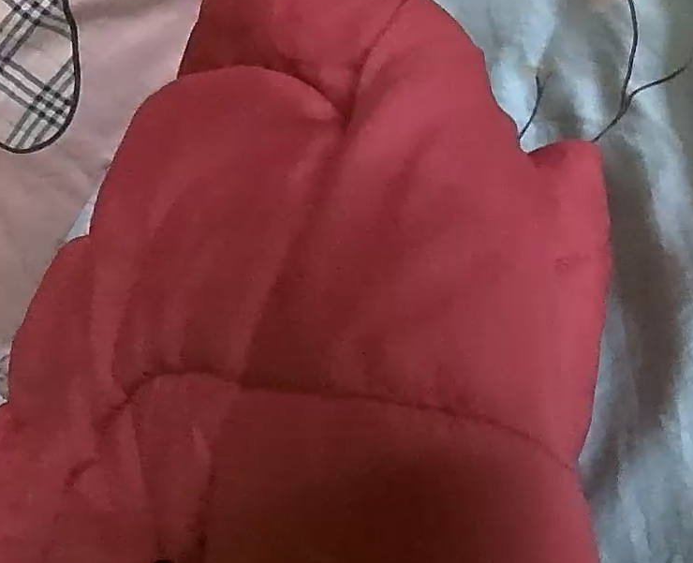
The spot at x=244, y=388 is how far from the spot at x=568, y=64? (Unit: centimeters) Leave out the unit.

16.9

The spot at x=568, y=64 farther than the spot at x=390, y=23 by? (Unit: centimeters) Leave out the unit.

5.7

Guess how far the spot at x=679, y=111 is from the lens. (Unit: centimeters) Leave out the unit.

14.5

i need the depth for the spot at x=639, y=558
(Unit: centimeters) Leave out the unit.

10.4

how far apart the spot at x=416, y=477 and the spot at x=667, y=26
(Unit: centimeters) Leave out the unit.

17.2

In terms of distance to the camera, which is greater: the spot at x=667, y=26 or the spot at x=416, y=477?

spot at x=667, y=26

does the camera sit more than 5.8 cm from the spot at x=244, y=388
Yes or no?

yes

